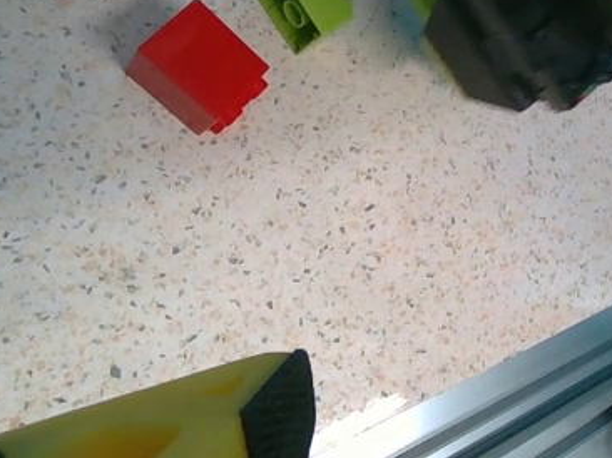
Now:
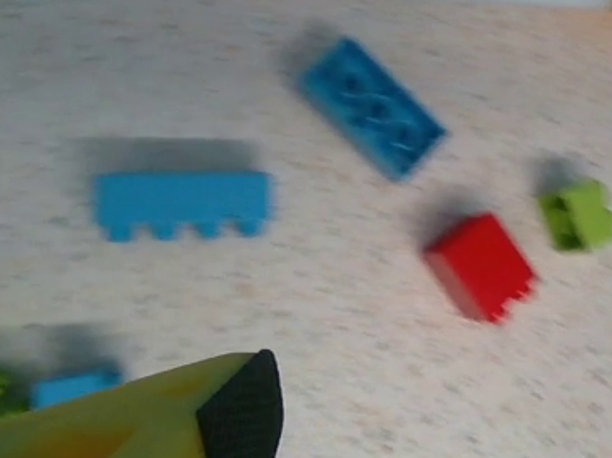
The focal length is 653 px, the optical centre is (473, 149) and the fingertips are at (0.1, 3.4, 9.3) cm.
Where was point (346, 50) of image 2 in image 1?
out of view
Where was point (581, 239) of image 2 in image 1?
[317, 30]
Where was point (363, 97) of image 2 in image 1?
out of view
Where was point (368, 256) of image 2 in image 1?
[53, 78]
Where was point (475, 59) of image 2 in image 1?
out of view
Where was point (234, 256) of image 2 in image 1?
out of view
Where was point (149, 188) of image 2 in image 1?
out of view
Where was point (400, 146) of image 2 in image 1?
out of view
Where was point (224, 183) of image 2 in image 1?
out of view
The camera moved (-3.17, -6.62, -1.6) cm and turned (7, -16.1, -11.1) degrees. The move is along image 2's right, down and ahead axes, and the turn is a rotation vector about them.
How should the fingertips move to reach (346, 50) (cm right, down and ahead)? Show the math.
In image 1: out of view, so can't triangulate
Depth by eye ≈ 29.0 cm
Right of the camera = (x − centre x) × depth / focal length = (346 − 473) × 29.0 / 653 = -5.6 cm
Down from the camera = (y − centre y) × depth / focal length = (50 − 149) × 29.0 / 653 = -4.4 cm
Offset = (right, down, depth) − fingertips = (-5.6, -4.4, 29.0) − (0.1, 3.4, 9.3) = (-5.7, -7.8, 19.7) cm
Is that point where the fingertips would close? no
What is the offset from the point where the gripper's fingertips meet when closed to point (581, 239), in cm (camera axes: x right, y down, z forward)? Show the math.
In image 1: (317, 30)
Lens distortion: small
With the camera's turn undone = (317, 30) rotated by (-7, 16.1, 11.1) degrees = (521, 104)
Parallax in y = 104 − 239 = -135 px
Pixels from centre = 104 − 149 = -45 px
Depth = (focal length × move down − pixels from centre × move ahead) / parallax = (653 × (-6.62) − (-45) × (-1.6)) / (-135) = (-4322.86 − 72) / (-135) = -4394.86 / (-135) = 32.6 cm
Right of the camera = (x − centre x) × depth / focal length = (581 − 473) × 32.6 / 653 = 5.4 cm
Down from the camera = (y − centre y) × depth / focal length = (239 − 149) × 32.6 / 653 = 4.5 cm
Offset = (right, down, depth) − fingertips = (5.4, 4.5, 32.6) − (0.1, 3.4, 9.3) = (5.3, 1.1, 23.3) cm
Is that point where the fingertips would close? no
